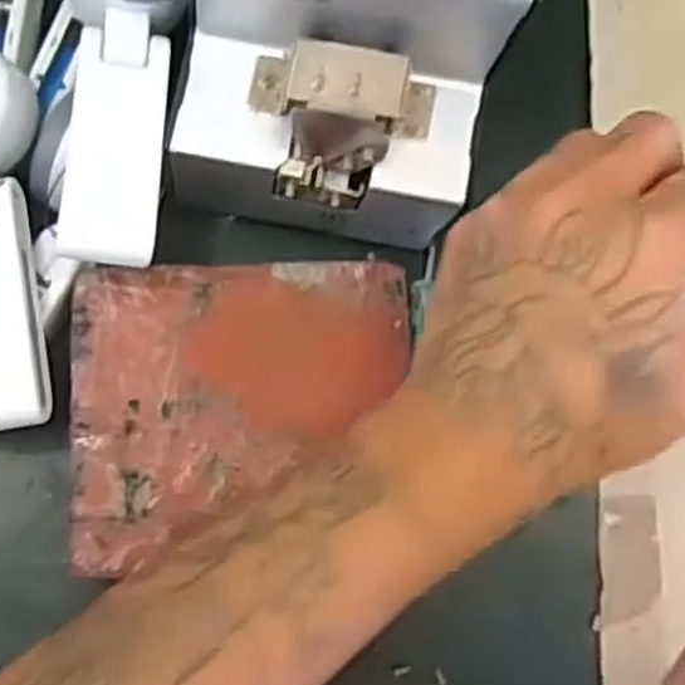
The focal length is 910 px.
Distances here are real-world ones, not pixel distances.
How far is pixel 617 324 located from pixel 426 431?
0.220ft

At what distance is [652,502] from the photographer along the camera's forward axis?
1.467 ft

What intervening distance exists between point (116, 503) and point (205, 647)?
104 mm

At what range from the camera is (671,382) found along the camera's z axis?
30.6 cm

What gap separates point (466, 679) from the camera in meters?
0.42

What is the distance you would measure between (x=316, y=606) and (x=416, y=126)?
19.4 centimetres

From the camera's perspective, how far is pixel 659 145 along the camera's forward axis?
323 millimetres

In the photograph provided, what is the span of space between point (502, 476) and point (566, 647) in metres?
0.16

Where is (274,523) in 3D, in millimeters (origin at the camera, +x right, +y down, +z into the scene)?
(-24, 59, 310)

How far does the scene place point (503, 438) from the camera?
1.007 feet

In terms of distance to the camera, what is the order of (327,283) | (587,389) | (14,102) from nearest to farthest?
(587,389) → (14,102) → (327,283)

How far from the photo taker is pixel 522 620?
432 mm

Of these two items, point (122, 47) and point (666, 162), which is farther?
point (122, 47)

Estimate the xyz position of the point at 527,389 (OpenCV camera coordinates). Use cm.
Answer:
(5.5, 1.3, 30.7)

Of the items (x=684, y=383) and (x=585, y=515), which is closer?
(x=684, y=383)

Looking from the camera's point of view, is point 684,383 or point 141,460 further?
point 141,460

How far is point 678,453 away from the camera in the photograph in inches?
17.88

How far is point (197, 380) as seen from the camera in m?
0.39

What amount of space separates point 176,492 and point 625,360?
18.2 centimetres

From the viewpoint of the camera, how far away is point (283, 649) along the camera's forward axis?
0.30 m

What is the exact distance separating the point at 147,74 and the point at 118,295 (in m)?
0.10

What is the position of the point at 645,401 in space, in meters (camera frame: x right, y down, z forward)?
(0.089, 0.016, 0.304)

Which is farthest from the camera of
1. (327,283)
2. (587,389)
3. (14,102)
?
(327,283)
